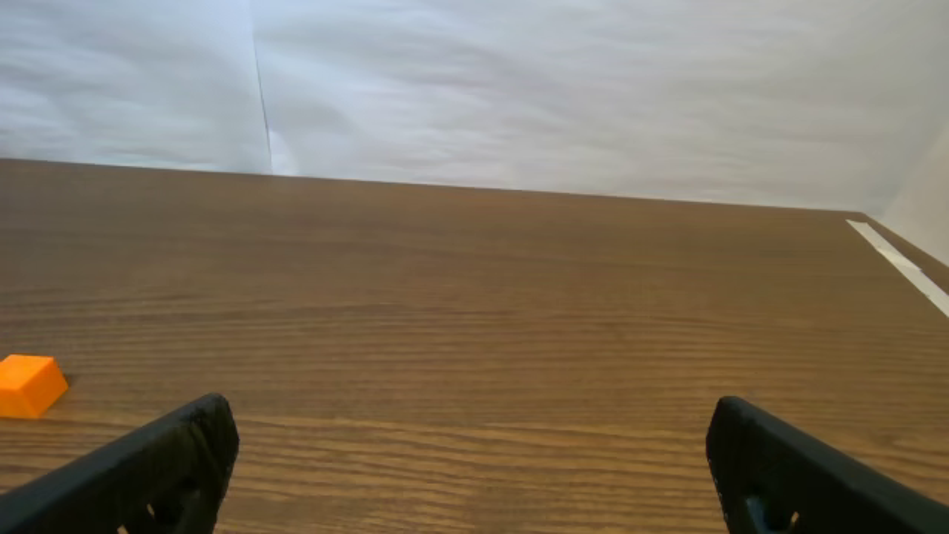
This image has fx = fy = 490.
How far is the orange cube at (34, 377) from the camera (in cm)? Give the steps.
Actual span ≈ 3.6 cm
Edge pixels: (34, 356), (34, 417)
Span in pixels = 417 - 356 = 61 px
Depth = focal length · actual span / span in pixels = 490 · 3.6 / 61 = 28.9 cm
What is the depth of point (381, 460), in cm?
29.0
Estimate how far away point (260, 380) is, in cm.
33.5
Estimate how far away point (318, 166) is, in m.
0.620
